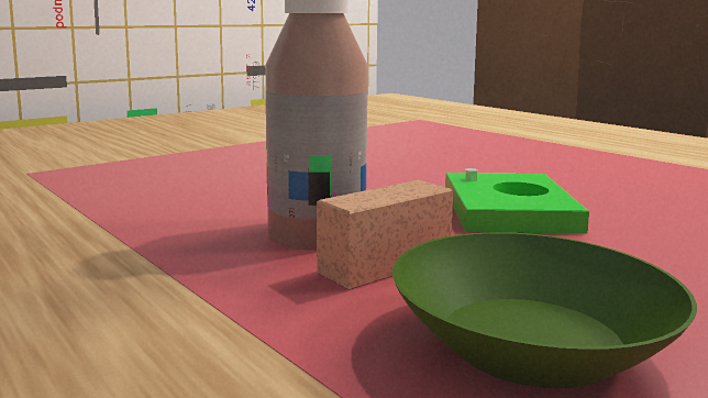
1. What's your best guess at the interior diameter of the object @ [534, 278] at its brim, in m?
0.091 metres.
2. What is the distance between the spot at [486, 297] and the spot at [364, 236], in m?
0.052 metres.
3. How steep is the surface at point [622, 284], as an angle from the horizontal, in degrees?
51°.
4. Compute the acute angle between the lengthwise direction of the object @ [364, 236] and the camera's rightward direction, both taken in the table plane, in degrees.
39°.
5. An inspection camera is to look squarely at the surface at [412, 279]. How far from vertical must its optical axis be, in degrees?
52°.
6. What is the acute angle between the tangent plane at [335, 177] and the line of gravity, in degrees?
0°.
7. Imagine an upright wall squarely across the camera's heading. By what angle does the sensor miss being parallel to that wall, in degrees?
16°.
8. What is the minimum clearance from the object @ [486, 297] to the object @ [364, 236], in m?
0.024 metres.
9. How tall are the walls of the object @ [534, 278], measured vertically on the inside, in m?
0.020 metres.
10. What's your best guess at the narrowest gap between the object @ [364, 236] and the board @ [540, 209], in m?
0.035 metres.
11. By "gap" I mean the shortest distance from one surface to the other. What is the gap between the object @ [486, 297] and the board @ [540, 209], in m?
0.071 metres.
